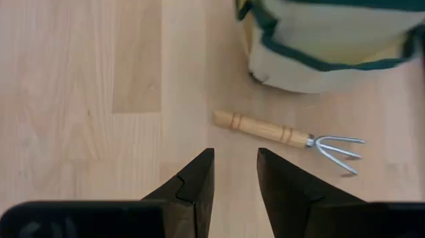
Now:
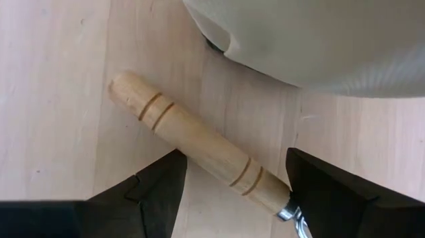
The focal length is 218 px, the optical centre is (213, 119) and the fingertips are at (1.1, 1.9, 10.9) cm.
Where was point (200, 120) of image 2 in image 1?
[255, 120]
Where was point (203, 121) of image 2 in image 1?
[256, 120]
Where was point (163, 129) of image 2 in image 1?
[241, 127]
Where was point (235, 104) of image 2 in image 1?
[270, 107]
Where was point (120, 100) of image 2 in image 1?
[219, 119]
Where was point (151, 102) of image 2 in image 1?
[233, 117]
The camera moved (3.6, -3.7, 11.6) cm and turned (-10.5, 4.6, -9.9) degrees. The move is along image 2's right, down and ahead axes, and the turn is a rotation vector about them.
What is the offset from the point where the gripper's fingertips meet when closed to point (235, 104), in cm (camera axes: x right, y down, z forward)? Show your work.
Match in image 1: (270, 107)
Lens distortion: small
Corrected for the turn = (270, 107) rotated by (10.5, -4.6, 9.9) degrees = (257, 76)
Shift in y = 76 - 104 = -28 px
Pixels from centre = 76 - 119 = -43 px
Depth = (focal length * move down - pixels from centre * move ahead) / shift = (218 * (-3.7) - (-43) * 11.6) / (-28) = (-806.6 - (-498.8)) / (-28) = -307.8 / (-28) = 11.0 cm
Right of the camera = (x - centre x) * depth / focal length = (235 - 213) * 11.0 / 218 = 1.1 cm
Down from the camera = (y - centre y) * depth / focal length = (104 - 119) * 11.0 / 218 = -0.8 cm
Offset = (right, down, depth) - fingertips = (1.1, -0.8, 11.0) - (1.1, 1.9, 10.9) = (0.0, -2.7, 0.1) cm
Between the fingers? no
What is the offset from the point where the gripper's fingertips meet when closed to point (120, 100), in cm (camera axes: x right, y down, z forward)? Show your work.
Match in image 1: (219, 119)
Lens distortion: small
Corrected for the turn = (219, 119) rotated by (10.5, -4.6, 9.9) degrees = (205, 78)
Shift in x = 205 - 120 = 85 px
Pixels from centre = 205 - 213 = -8 px
Depth = (focal length * move right - pixels from centre * move ahead) / shift = (218 * 3.6 - (-8) * 11.6) / 85 = (784.8 - (-92.8)) / 85 = 877.6 / 85 = 10.3 cm
Right of the camera = (x - centre x) * depth / focal length = (120 - 213) * 10.3 / 218 = -4.4 cm
Down from the camera = (y - centre y) * depth / focal length = (100 - 119) * 10.3 / 218 = -0.9 cm
Offset = (right, down, depth) - fingertips = (-4.4, -0.9, 10.3) - (1.1, 1.9, 10.9) = (-5.5, -2.8, -0.6) cm
Between the fingers? no
